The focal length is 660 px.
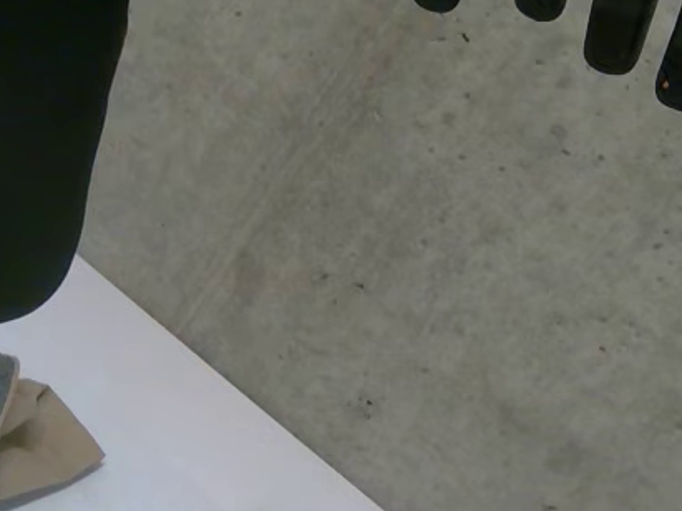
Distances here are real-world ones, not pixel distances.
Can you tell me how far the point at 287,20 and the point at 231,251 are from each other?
245 mm

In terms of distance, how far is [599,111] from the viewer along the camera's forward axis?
1.916ft

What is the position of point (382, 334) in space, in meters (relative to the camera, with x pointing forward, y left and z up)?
(0.657, -0.043, -0.079)

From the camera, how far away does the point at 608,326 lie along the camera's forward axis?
58.8cm

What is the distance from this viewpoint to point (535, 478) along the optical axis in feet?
2.018

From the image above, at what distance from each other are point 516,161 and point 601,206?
8.9 cm

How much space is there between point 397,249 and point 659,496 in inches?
13.40

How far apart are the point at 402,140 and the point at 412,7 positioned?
130 mm

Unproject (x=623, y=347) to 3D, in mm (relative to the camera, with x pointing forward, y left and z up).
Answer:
(585, -263, -86)

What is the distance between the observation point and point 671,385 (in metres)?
0.572

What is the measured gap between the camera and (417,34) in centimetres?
63.5

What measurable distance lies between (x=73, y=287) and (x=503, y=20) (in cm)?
50.8

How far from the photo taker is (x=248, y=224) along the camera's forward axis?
0.697 m

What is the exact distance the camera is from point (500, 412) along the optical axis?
0.623 metres

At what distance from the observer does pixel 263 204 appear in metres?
0.691

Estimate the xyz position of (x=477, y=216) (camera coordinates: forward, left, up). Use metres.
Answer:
(0.623, -0.132, 0.038)

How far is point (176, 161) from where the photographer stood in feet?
2.362

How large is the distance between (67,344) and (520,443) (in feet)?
1.432
